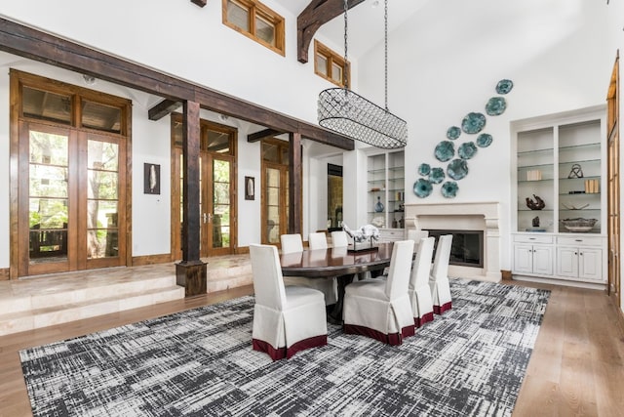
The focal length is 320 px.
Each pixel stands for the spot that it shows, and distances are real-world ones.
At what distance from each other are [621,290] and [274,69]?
5.51m

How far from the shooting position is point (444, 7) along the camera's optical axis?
20.7ft

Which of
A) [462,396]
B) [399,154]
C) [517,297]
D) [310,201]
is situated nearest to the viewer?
[462,396]

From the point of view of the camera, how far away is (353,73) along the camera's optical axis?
758 cm

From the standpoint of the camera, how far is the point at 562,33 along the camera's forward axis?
507 centimetres

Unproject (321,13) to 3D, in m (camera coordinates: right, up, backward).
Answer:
(0.16, 3.44, -5.70)

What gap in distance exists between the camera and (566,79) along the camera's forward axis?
5027 millimetres

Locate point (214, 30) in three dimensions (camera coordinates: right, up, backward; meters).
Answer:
(-1.42, 2.57, -4.67)

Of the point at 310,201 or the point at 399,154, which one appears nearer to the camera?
the point at 399,154

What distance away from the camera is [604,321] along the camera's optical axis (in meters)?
3.47

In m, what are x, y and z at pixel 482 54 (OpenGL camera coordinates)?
(3.07, 2.78, -5.82)

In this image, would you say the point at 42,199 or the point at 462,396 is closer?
the point at 462,396

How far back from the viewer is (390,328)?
112 inches

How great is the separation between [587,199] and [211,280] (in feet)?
20.2

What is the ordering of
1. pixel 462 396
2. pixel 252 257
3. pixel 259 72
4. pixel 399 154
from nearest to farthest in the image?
1. pixel 462 396
2. pixel 252 257
3. pixel 259 72
4. pixel 399 154

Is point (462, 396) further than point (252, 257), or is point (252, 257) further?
point (252, 257)

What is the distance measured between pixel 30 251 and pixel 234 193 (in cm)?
357

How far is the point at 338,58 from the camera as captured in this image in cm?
718

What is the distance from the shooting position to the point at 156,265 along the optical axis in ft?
18.5

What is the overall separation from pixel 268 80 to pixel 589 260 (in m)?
5.78

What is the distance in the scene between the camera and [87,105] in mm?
5168

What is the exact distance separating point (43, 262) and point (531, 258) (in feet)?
24.8

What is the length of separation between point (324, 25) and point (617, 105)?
16.5 feet
